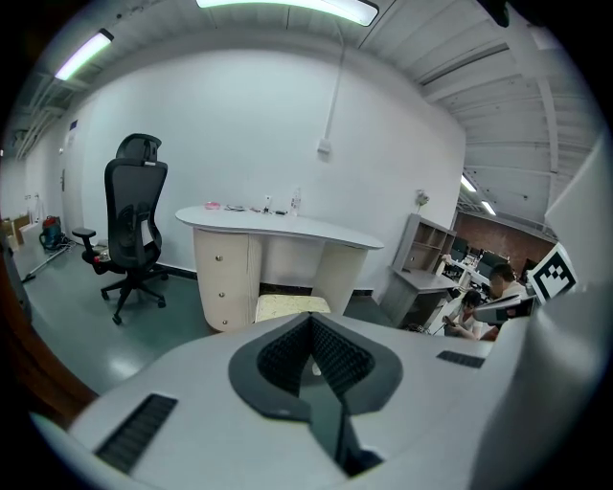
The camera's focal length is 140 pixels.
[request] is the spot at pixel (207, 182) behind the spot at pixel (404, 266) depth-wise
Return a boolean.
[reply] False
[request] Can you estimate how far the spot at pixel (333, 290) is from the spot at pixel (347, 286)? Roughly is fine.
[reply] Roughly 9 cm in a straight line.
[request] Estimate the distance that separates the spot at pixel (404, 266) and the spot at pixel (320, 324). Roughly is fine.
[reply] Roughly 173 cm in a straight line.
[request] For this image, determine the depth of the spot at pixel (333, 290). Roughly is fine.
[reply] 88 cm, roughly.
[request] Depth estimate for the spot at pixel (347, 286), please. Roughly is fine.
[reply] 86 cm.
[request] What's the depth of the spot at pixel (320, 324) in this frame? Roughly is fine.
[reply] 9 cm from the camera.
